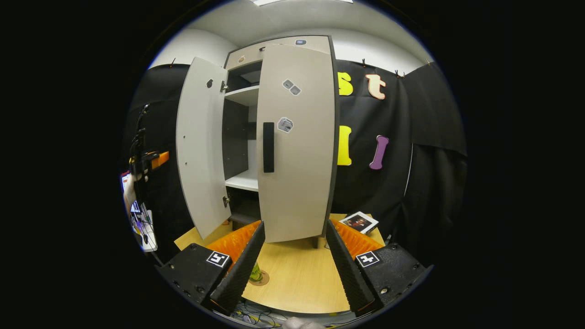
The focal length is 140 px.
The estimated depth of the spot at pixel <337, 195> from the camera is 38.4 inches.
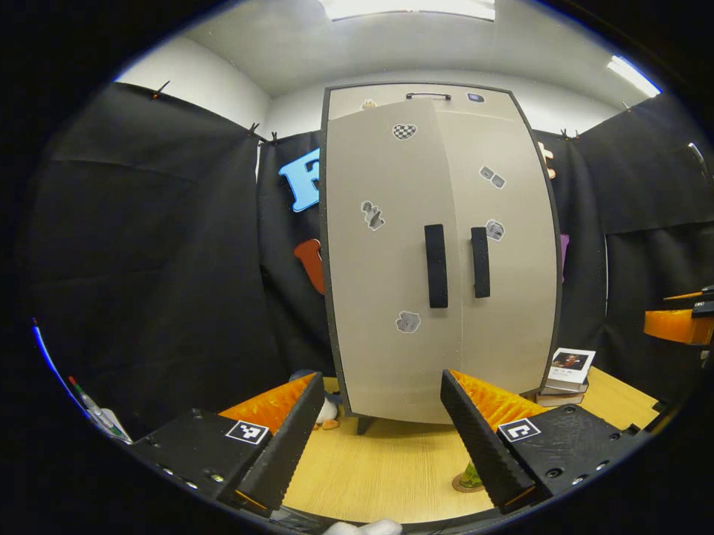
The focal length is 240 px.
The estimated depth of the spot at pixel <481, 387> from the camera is 4.1 inches.
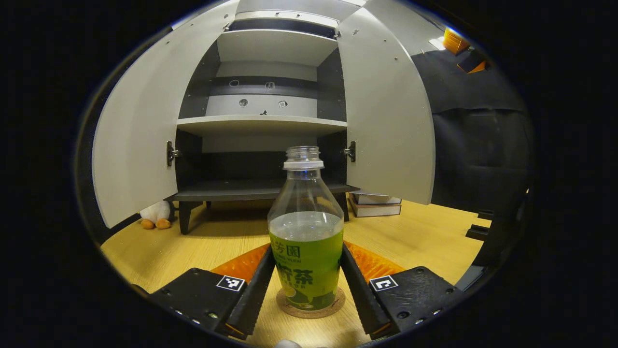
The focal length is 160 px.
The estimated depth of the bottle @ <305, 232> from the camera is 3.9 inches.
